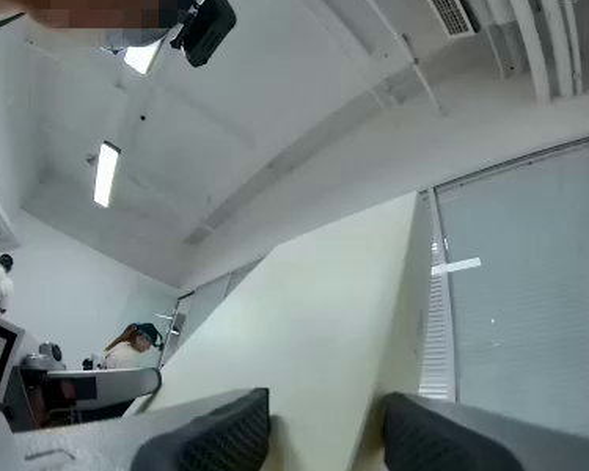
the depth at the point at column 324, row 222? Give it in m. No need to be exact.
1.86 metres.

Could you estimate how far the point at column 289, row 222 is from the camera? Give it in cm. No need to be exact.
226 centimetres.

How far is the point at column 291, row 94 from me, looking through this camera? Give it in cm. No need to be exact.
210 centimetres.

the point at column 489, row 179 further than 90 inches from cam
Nope.

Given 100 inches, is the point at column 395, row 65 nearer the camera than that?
Yep.

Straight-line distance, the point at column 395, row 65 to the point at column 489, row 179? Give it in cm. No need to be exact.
121 centimetres.

